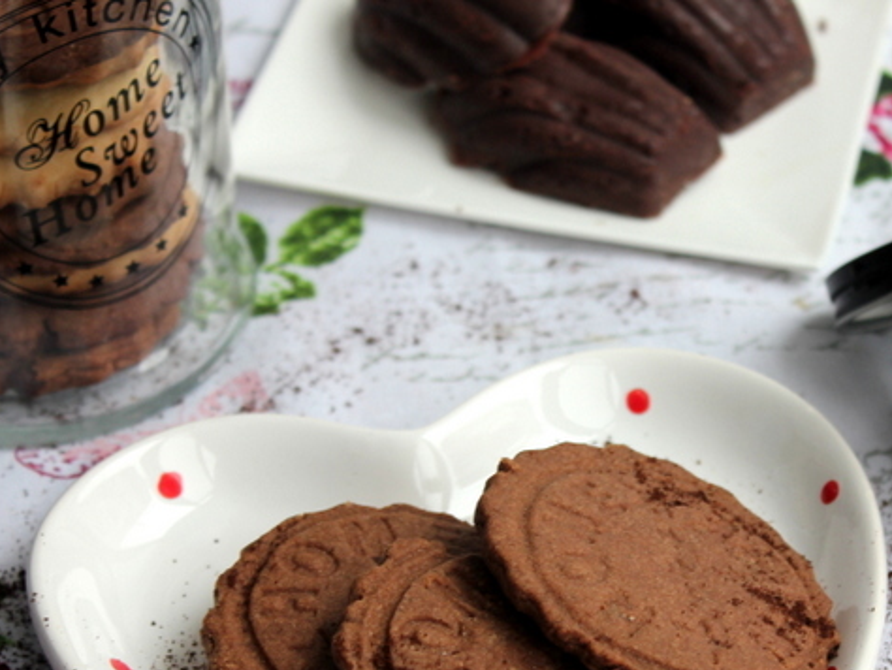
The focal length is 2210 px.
In this image, the depth of the stack of chocolate cookies located at column 529, row 642 is roughly 396 millimeters.
The stack of chocolate cookies located at column 529, row 642 lies at a distance from pixel column 546, row 478 of about 39 millimeters.
Seen from the camera, pixel column 546, row 478 lies at a depth of 422 millimeters.
The depth of pixel column 571, row 563 is 399 millimeters.
The camera sees pixel column 322, row 467 at a depth of 460 millimeters.
Pixel column 571, row 563 and pixel column 322, row 467 sit about 82 millimeters from each other.
The camera sees pixel column 322, row 465 at a depth of 459 millimeters.
